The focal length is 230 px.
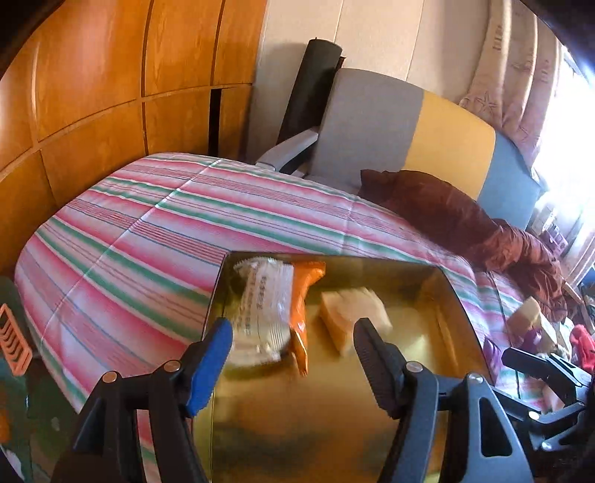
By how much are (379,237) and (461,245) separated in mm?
176

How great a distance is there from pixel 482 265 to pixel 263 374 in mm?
460

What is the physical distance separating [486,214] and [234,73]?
3.856 feet

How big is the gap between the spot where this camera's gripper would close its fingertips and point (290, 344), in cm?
5.6

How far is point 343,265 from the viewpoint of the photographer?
0.253 m

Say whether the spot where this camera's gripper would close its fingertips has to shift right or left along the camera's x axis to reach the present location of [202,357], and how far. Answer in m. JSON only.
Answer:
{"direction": "left", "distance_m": 0.035}

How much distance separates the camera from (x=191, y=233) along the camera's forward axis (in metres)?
0.314

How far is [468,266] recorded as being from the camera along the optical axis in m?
0.366

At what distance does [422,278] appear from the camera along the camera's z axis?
0.273 metres

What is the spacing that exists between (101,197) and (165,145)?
47.3 cm

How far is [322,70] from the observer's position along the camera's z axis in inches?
29.91

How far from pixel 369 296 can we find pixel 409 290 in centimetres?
8.8

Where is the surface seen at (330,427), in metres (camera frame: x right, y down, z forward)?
(0.035, 0.152, 0.165)

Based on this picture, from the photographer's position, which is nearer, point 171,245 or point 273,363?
point 273,363

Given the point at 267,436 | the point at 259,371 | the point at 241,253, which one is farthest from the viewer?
the point at 241,253

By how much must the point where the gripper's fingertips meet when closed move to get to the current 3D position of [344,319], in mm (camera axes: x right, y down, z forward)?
(50, 22, 78)

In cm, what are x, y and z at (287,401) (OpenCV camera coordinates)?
(-0.4, 12.9, 18.0)

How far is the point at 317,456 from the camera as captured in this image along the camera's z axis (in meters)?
0.144

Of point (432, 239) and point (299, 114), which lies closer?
point (432, 239)

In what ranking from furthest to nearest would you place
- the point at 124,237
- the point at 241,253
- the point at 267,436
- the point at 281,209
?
the point at 281,209
the point at 124,237
the point at 241,253
the point at 267,436

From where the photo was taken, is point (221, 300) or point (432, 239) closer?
point (221, 300)

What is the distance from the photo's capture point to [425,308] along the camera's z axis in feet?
0.904

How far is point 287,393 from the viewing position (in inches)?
7.28

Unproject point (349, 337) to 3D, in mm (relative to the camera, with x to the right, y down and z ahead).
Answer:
(54, 72, 202)

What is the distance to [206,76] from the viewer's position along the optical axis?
68.2 centimetres

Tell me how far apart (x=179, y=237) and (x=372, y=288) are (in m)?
0.275

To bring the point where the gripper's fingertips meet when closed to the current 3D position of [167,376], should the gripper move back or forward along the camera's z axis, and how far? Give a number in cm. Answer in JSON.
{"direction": "back", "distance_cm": 6.5}
